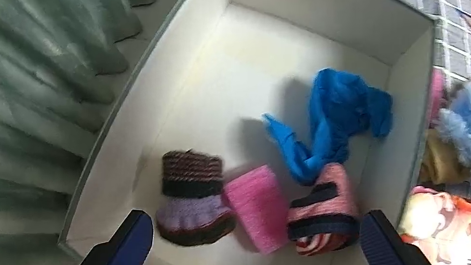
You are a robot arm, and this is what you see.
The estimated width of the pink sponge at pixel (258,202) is 0.04 m.
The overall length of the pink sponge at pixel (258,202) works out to 0.07 m.
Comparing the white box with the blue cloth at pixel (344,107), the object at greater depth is the white box.
